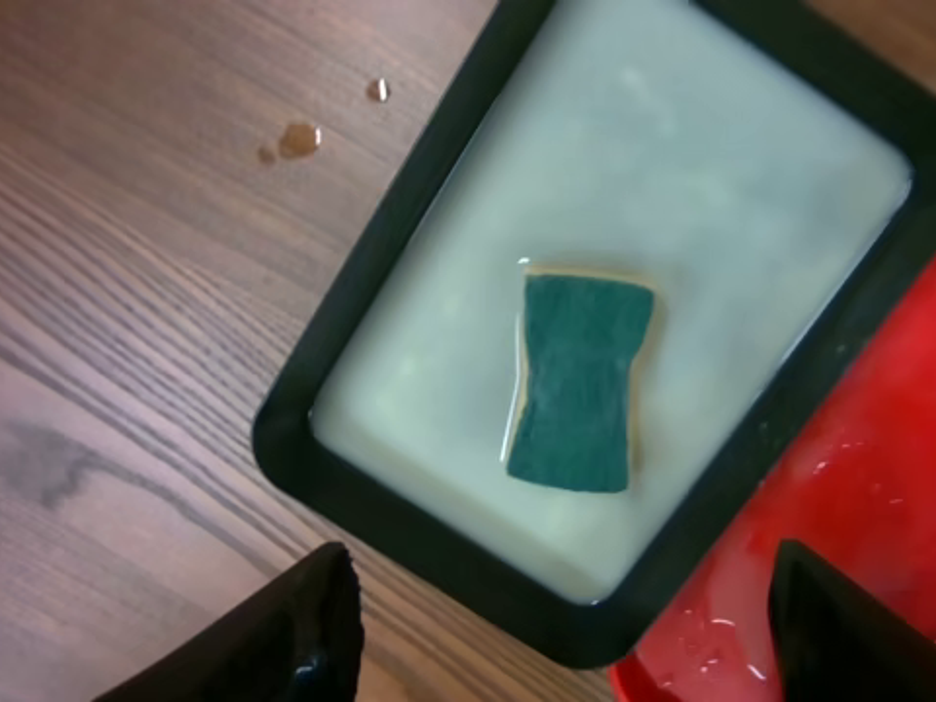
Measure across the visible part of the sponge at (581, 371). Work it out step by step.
Actual size ≈ 8.9 cm
Edges: (570, 490), (591, 276)
Size in the image = √((591 − 570)² + (490 − 276)²) = 215 px
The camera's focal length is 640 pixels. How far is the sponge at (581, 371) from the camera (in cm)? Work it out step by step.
Distance from the camera = focal length × actual size / size in the image = 640 × 8.9 / 215 = 26.5 cm
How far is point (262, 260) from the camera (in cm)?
28.8
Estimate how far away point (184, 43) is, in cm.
27.5
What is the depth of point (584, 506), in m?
0.296
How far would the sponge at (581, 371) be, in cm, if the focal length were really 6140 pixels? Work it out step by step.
Distance from the camera = focal length × actual size / size in the image = 6140 × 8.9 / 215 = 254.2 cm
